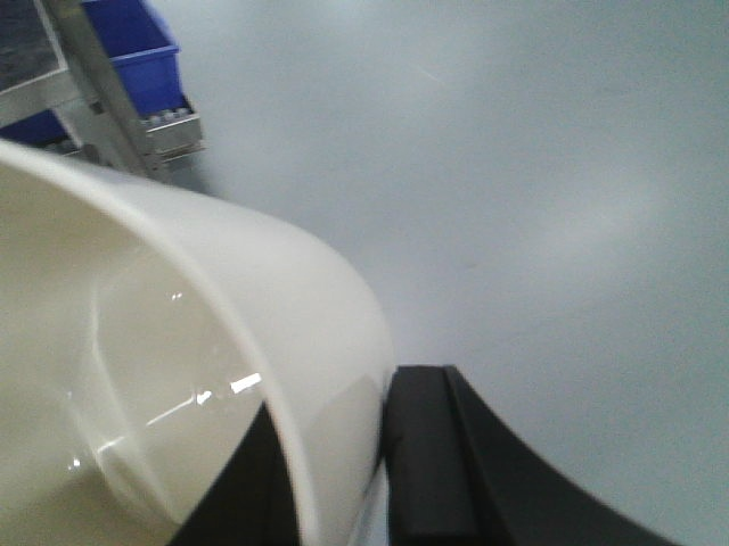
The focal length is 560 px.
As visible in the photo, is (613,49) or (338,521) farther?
(613,49)

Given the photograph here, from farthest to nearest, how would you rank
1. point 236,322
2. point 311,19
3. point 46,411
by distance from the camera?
point 311,19 > point 46,411 > point 236,322

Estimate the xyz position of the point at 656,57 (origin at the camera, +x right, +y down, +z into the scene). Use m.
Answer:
(0.869, -0.586, 1.680)

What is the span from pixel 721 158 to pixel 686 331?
1.507 feet

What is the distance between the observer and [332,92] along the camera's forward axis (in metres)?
1.666

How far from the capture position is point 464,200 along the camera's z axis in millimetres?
1445

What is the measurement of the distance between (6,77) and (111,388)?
0.632m

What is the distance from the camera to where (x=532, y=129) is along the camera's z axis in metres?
1.528

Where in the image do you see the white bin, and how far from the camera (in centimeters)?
[137,341], 17.9 centimeters

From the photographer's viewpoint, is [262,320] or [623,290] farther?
[623,290]

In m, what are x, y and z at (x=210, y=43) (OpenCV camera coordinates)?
(-0.475, -0.656, 1.756)

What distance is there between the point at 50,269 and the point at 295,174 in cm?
136.8

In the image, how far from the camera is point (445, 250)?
1373 mm

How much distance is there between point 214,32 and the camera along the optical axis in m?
1.779

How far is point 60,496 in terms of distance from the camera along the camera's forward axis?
0.549 ft

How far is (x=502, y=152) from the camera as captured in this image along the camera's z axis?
1524 mm

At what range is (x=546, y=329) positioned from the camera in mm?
1262

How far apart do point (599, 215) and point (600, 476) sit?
2.058 feet
